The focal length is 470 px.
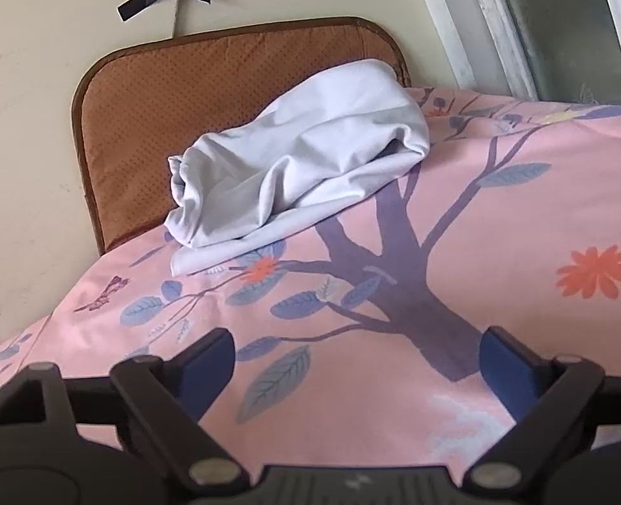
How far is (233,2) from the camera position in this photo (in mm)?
477

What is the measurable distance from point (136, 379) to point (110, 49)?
1.580ft

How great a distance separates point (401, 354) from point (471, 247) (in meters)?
0.072

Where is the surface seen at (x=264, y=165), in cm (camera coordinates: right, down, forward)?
(-3.9, -7.2, 39.6)

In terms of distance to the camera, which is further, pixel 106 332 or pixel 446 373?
pixel 106 332

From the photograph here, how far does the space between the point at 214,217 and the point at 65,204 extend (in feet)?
0.887

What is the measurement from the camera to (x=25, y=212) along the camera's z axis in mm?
485

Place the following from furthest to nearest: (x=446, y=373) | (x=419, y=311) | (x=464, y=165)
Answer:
(x=464, y=165), (x=419, y=311), (x=446, y=373)

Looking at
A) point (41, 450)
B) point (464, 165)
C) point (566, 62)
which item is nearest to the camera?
point (41, 450)

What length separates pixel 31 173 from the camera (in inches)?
18.66

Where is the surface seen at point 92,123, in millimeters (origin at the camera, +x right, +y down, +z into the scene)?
(-238, -135, 467)

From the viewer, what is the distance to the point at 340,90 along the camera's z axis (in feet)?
1.272

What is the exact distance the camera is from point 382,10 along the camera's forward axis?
0.524m

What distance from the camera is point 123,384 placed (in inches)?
3.32

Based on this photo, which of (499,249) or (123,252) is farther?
(123,252)

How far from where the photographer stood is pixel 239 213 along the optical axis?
34.0 cm

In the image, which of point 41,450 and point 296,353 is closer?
point 41,450

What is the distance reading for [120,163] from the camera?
48.6 cm

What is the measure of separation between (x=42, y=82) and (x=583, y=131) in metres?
0.519

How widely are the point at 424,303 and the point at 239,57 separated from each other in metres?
0.385

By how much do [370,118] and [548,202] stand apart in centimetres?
12.8

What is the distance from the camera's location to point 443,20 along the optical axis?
0.523 m

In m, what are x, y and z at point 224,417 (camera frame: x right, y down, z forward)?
(-0.040, 0.075, 0.206)
